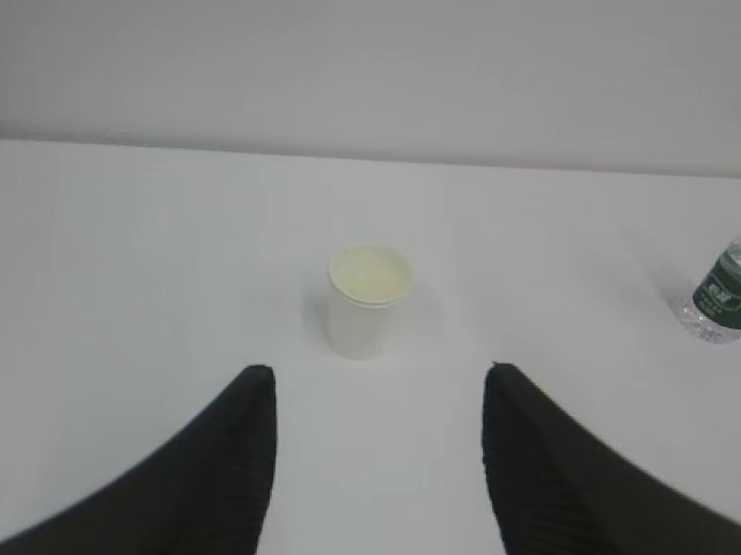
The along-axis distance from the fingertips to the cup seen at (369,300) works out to 34 cm.
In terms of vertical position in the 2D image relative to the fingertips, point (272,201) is further up.
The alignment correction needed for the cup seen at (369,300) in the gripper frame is 1 cm left and 13 cm down.
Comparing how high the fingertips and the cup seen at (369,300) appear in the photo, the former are lower.
